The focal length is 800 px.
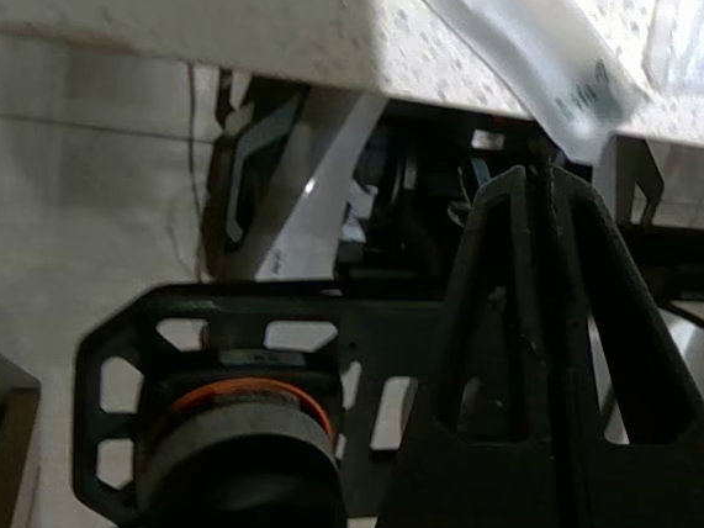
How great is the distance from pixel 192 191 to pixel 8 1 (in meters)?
1.005

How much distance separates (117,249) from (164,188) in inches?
4.78

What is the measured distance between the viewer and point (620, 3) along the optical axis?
0.274m

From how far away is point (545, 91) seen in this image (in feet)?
0.898

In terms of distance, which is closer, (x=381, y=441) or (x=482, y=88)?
(x=482, y=88)

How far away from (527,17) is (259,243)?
2.543 ft

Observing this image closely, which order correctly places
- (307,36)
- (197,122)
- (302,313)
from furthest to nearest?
(197,122) → (302,313) → (307,36)

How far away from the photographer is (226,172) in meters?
1.054

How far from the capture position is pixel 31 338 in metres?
1.312

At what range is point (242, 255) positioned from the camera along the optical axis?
3.425 feet

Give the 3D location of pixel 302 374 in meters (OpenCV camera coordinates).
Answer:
(-0.022, 0.054, 0.403)

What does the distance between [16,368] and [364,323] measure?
1066 millimetres

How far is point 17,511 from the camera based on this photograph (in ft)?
3.923

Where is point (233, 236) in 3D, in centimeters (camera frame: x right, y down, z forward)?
(-14.4, -3.6, 104.6)

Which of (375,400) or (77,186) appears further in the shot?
(77,186)

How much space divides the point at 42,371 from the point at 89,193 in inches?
12.78

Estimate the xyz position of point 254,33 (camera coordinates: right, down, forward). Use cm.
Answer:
(-3.0, -7.3, 25.7)

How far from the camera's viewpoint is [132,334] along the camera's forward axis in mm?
392

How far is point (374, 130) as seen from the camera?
0.995 m

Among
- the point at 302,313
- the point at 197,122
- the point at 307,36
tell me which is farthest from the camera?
the point at 197,122

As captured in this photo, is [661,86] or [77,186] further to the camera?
[77,186]

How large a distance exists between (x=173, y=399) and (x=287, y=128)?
0.645 meters

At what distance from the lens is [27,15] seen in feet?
0.799
